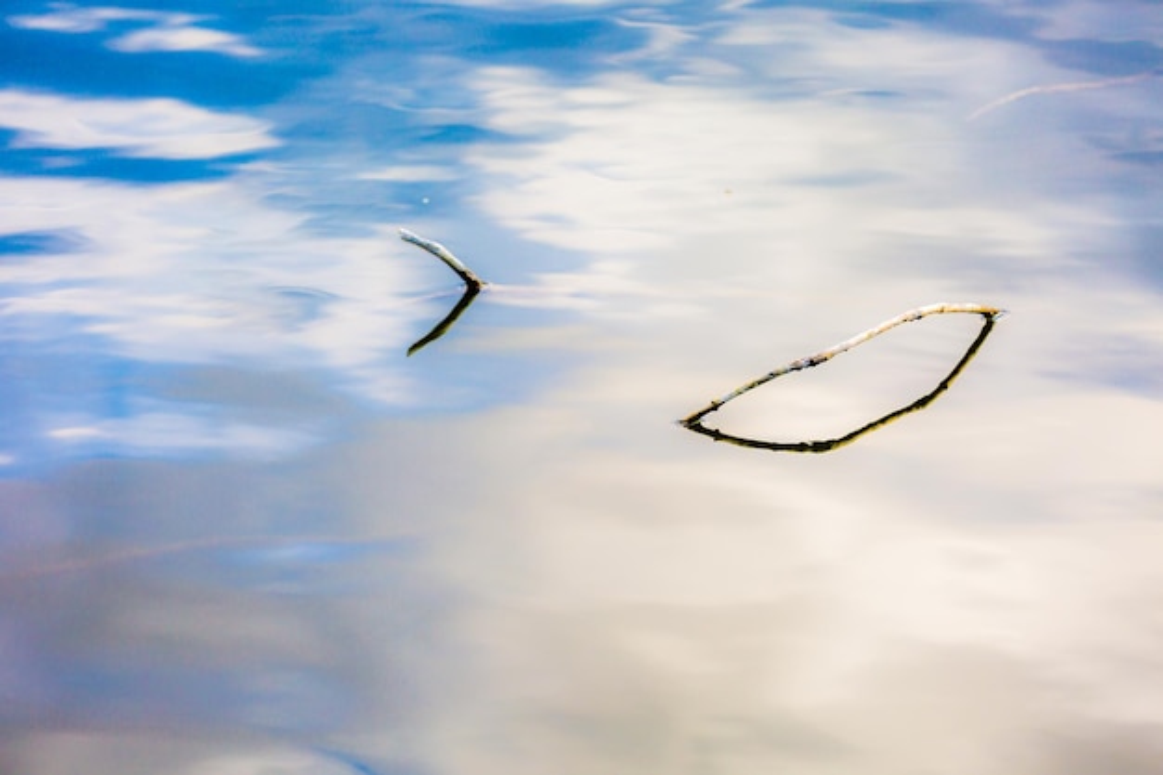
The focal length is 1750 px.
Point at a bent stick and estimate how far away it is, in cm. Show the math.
Pixel: (835, 352)
Edges: (679, 422), (994, 307)
Size in the image = sqrt((994 - 679)^2 + (422 - 307)^2) = 335 px
Real size: about 40.9 cm
Distance = focal length * real size / size in the image = 1750 * 40.9 / 335 = 213.7 cm
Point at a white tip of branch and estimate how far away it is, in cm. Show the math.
Pixel: (444, 257)
Edges: (400, 229), (483, 285)
Size in the image = sqrt((483 - 400)^2 + (285 - 229)^2) = 100 px
Real size: about 14.4 cm
Distance = focal length * real size / size in the image = 1750 * 14.4 / 100 = 252.0 cm
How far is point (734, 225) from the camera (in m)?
2.69
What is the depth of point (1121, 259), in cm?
252.3
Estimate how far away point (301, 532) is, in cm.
201.0
